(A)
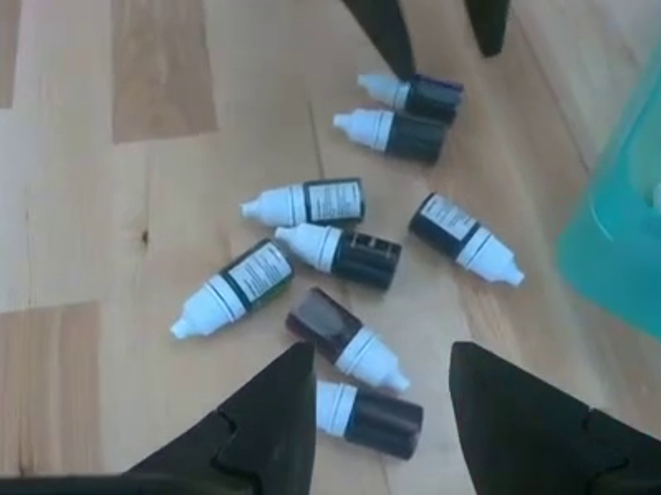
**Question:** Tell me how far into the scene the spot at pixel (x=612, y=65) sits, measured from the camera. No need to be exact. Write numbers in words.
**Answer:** twenty-eight centimetres

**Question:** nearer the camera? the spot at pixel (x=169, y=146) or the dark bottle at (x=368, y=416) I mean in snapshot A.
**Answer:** the dark bottle at (x=368, y=416)

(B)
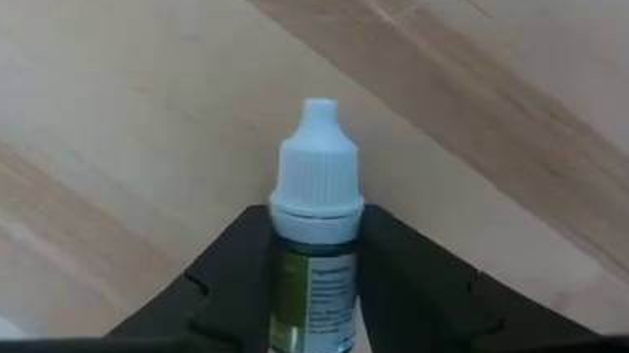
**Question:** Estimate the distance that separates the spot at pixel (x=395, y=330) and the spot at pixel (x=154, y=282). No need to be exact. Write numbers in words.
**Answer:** six centimetres

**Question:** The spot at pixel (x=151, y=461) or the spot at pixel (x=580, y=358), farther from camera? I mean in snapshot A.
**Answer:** the spot at pixel (x=580, y=358)

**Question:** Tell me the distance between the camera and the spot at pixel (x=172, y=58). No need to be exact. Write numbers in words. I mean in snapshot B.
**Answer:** ten centimetres

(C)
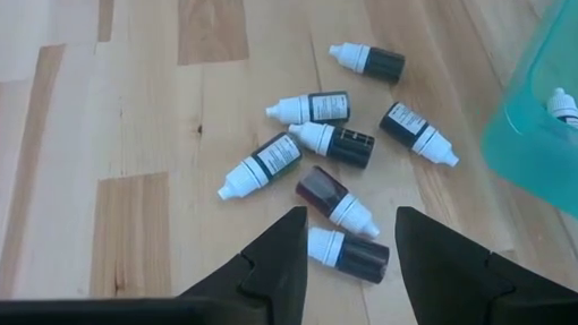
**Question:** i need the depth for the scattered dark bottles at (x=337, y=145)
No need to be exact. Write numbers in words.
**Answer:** twenty centimetres

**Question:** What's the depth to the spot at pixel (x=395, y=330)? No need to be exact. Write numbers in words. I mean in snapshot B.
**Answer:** eight centimetres

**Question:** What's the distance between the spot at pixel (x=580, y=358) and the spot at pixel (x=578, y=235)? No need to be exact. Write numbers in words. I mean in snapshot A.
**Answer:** five centimetres

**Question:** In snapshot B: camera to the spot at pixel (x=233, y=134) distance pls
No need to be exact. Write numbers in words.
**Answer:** eleven centimetres

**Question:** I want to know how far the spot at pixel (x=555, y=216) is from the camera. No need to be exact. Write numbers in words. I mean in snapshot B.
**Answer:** eleven centimetres

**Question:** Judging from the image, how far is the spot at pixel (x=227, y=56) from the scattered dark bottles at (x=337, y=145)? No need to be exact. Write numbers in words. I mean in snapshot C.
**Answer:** ten centimetres

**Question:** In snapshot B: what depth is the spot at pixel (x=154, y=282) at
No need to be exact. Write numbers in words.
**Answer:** twelve centimetres

